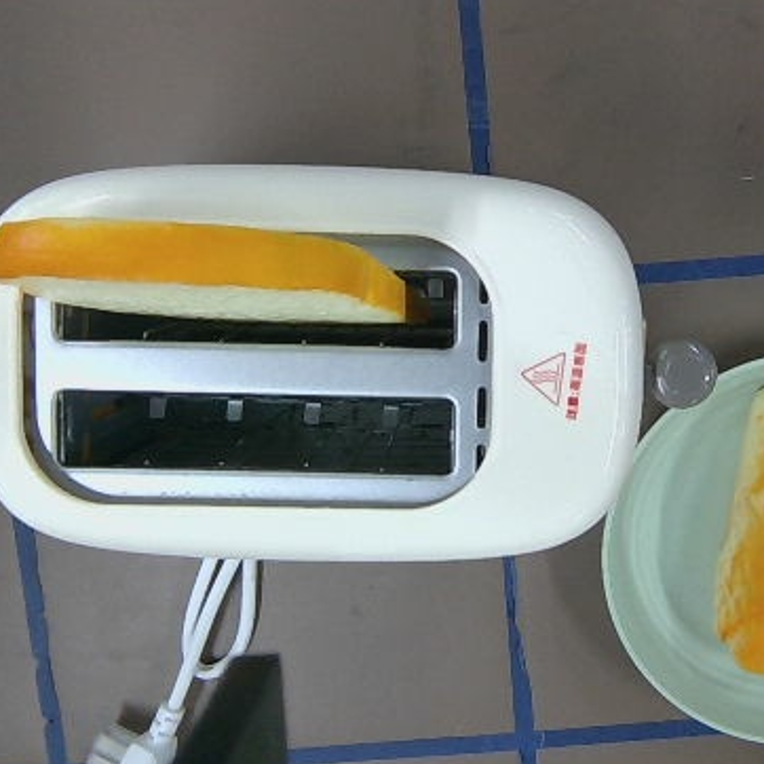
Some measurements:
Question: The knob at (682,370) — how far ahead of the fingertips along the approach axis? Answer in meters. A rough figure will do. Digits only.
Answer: 0.18

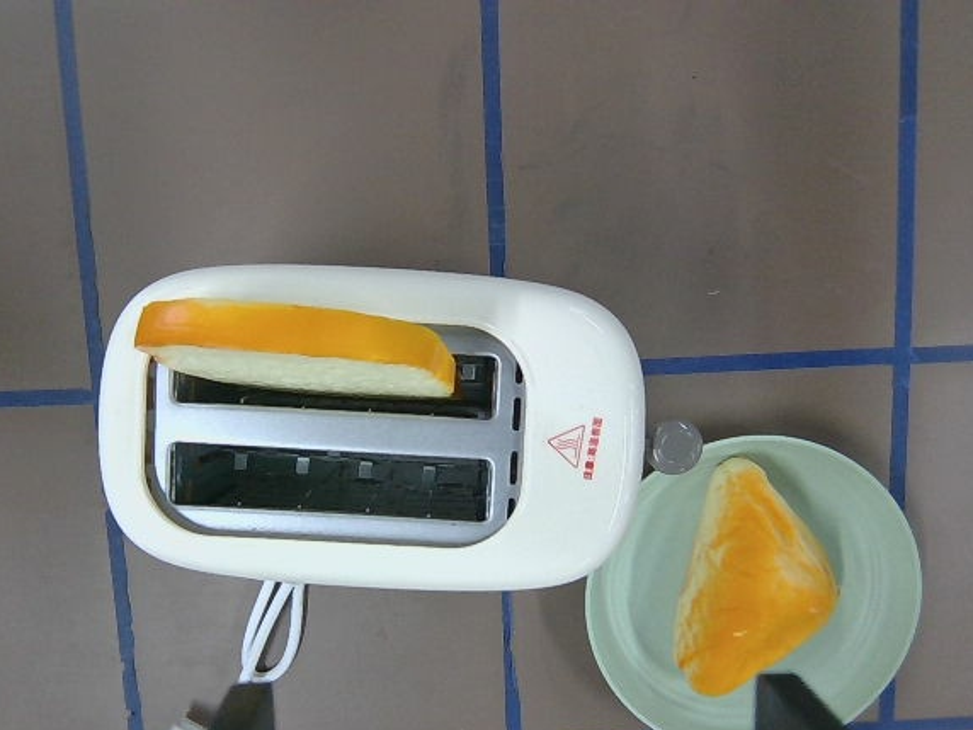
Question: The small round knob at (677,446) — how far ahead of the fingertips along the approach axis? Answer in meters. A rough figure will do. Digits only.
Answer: 0.18

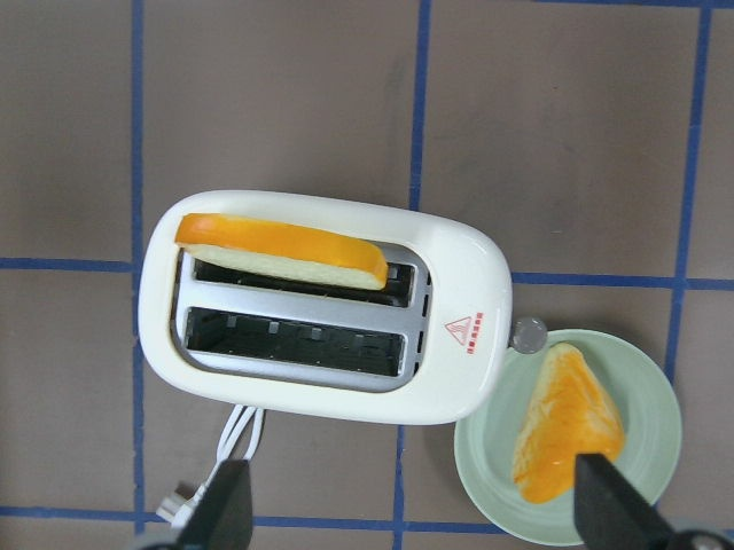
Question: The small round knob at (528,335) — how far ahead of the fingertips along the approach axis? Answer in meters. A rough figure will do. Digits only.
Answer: 0.17

